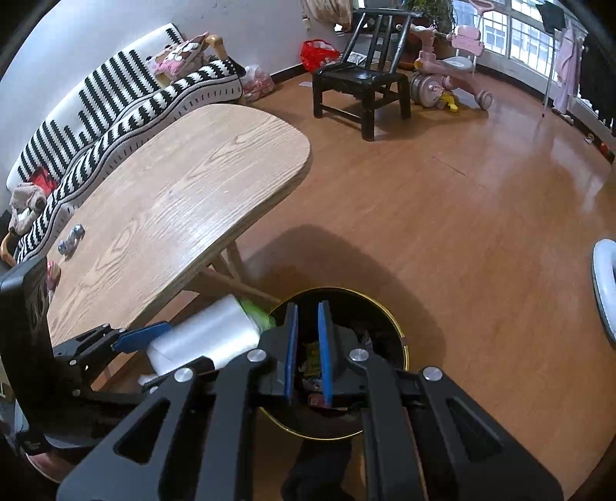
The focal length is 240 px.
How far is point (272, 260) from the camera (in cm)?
73.5

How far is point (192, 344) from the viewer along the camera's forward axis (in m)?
0.165

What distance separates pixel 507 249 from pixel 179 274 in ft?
2.865

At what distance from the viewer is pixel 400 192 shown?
30.65 inches

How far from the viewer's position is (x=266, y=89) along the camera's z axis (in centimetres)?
155.7

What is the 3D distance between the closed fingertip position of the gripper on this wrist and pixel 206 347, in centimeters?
9.7

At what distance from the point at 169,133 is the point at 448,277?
84.5 centimetres

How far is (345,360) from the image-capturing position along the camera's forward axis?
78 millimetres

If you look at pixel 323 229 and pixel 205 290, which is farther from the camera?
pixel 323 229

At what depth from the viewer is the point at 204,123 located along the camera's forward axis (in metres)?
0.418

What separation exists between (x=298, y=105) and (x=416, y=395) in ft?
5.329

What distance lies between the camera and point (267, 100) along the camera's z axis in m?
1.506

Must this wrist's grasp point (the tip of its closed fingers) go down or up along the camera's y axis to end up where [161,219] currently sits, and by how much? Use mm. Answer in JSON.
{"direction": "up", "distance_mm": 80}

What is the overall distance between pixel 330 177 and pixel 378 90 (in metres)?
0.515

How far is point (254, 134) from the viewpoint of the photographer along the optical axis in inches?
12.90

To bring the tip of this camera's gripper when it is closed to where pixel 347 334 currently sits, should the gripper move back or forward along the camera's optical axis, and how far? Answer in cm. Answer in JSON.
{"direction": "back", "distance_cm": 3.5}

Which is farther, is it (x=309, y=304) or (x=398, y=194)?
(x=398, y=194)

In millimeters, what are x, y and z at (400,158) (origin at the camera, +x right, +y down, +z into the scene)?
(377, -389, 877)

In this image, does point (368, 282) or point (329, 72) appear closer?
point (368, 282)

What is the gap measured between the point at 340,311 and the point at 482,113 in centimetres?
159.7

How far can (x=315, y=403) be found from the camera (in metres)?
0.416

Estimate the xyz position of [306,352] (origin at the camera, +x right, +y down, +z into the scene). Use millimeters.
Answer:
(-6, 223, 493)

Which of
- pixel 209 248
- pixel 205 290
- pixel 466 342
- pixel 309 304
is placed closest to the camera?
pixel 209 248

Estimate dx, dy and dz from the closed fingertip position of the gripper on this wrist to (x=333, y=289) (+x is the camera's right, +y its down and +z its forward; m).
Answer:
(0.038, 0.022, 0.245)

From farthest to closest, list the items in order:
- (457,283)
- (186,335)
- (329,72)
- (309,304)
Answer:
(329,72)
(457,283)
(309,304)
(186,335)

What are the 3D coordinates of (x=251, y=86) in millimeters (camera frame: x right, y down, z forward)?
(-445, -1276, 1449)

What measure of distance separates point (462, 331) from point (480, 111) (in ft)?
4.732
